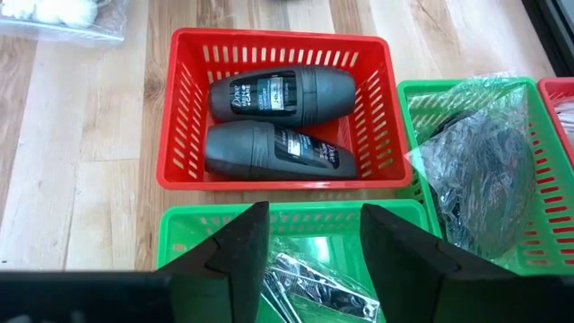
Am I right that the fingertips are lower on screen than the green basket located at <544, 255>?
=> No.
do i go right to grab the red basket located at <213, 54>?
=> No.
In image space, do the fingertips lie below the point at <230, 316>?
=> No.
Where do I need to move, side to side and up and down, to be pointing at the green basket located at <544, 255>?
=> 17.6 centimetres right, 8.1 centimetres down.
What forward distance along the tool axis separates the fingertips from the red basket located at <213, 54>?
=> About 13.2 centimetres.
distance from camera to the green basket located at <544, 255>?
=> About 21.0 centimetres.
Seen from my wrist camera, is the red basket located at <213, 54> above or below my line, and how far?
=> 5.5 centimetres up.
